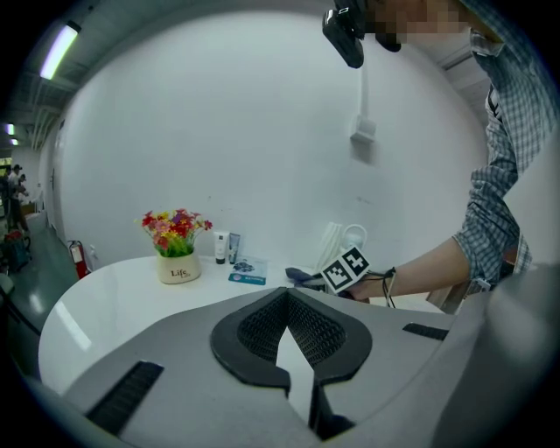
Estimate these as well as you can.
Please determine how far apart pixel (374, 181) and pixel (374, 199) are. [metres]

0.071 metres

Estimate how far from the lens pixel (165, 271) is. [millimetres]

Roughly 264 millimetres.

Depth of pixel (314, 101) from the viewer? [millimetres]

387 millimetres, roughly.

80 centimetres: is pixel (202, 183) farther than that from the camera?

No.

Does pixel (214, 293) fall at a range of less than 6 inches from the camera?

No.

